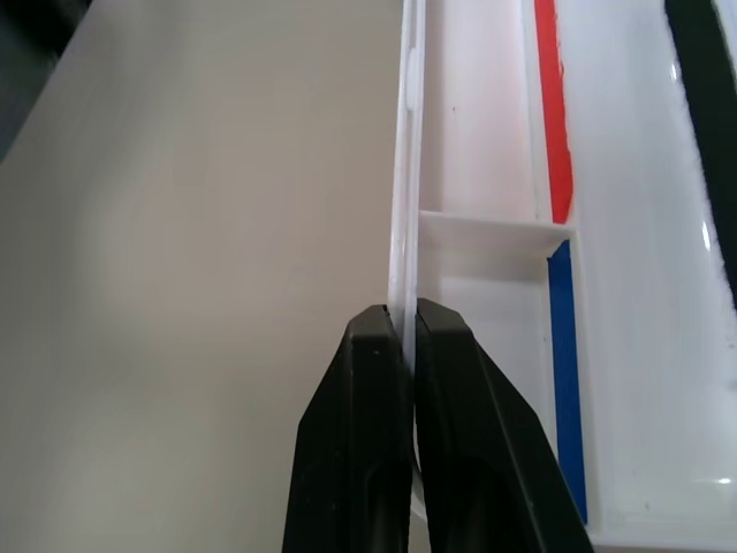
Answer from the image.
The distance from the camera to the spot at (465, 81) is 14.2 centimetres.
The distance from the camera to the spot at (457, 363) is 7.0 centimetres.
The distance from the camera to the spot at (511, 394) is 6.6 centimetres.
